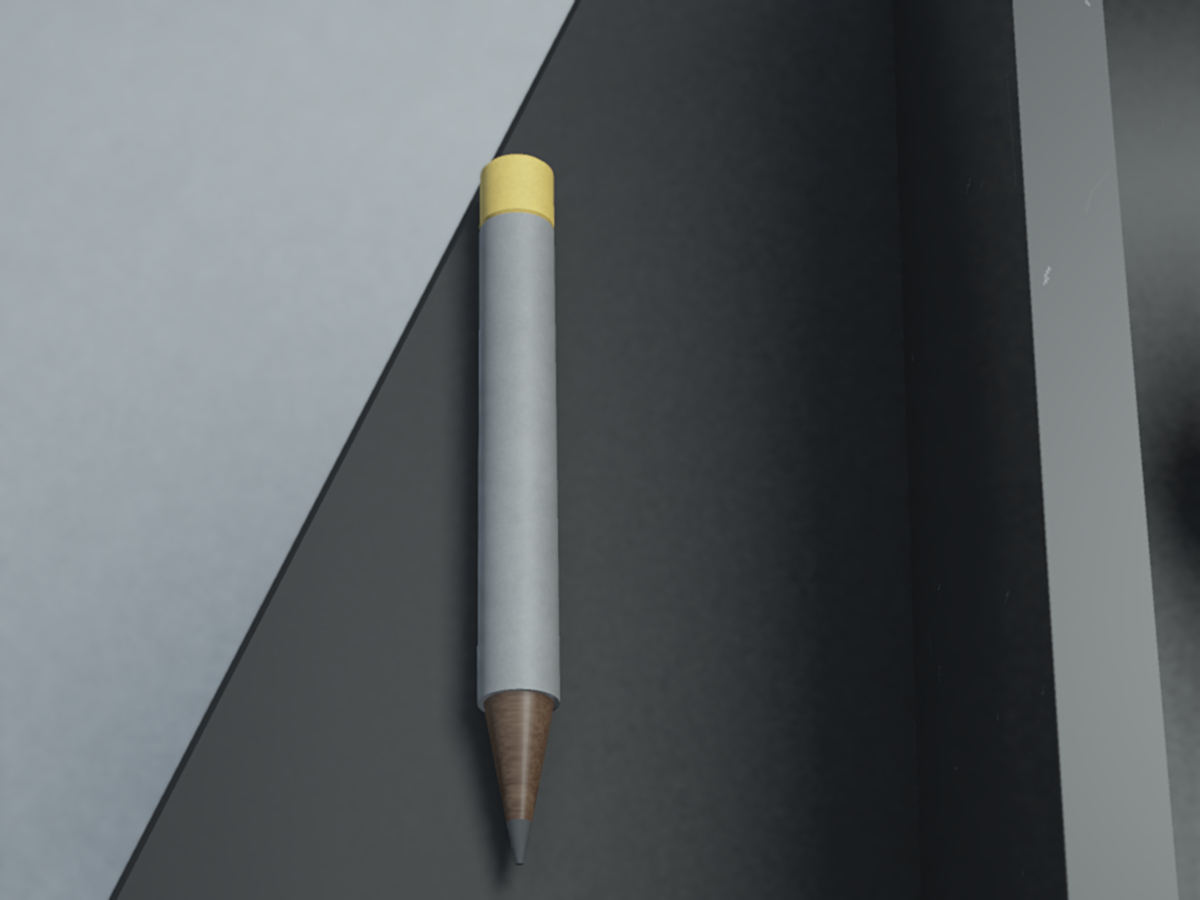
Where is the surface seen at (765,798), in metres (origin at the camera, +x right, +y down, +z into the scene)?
(0.030, 0.064, 0.421)

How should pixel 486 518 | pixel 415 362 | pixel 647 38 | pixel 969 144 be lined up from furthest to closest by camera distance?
pixel 647 38
pixel 415 362
pixel 486 518
pixel 969 144

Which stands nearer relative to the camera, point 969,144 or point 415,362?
point 969,144

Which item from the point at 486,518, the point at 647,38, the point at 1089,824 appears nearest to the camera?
the point at 1089,824

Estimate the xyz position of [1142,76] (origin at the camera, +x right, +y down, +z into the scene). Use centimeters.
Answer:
(11.6, -8.0, 49.4)

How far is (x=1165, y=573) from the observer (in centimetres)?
44.0

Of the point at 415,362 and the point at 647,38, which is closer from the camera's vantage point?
the point at 415,362

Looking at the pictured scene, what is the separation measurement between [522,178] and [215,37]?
0.971 m

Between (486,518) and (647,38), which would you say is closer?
(486,518)

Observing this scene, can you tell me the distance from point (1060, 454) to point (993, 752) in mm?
53

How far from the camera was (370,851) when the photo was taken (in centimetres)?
41.5

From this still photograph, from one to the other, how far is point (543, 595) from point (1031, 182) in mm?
130

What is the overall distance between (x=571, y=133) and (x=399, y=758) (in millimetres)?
143

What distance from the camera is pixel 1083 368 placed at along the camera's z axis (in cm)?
32.6

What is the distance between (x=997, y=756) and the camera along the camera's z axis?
0.343 meters

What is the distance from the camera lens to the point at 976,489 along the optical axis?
37.1 cm

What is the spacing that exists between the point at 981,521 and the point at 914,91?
129mm

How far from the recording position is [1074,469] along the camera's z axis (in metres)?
0.318

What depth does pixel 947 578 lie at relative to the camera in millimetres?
397

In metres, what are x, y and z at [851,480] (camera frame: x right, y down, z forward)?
(0.049, 0.006, 0.451)

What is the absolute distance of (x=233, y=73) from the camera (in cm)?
137.9

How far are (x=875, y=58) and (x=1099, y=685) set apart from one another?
22.7cm

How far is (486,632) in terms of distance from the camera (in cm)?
42.2
